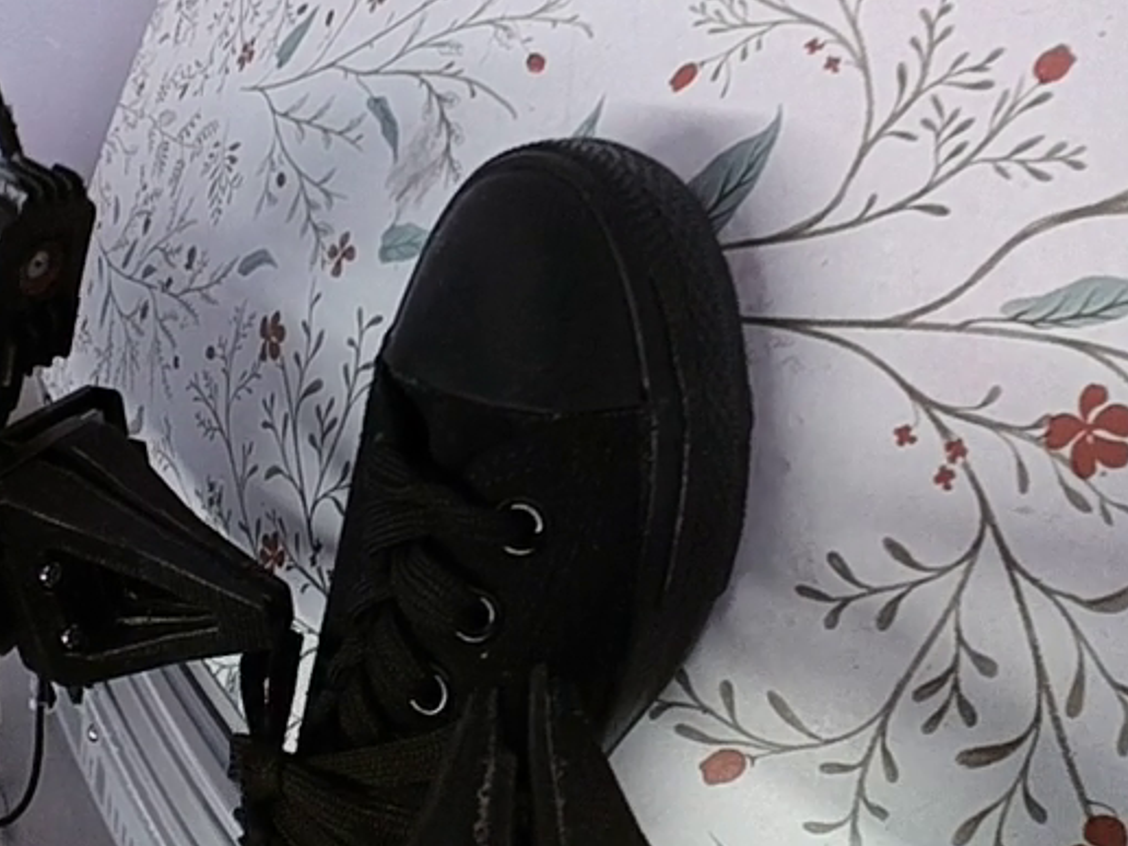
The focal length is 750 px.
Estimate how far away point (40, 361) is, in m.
0.171
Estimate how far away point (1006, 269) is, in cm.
10.9
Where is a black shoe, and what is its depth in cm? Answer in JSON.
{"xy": [545, 512], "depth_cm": 11.4}
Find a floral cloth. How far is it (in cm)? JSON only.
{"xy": [906, 31], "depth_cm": 12.8}
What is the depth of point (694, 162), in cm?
15.7
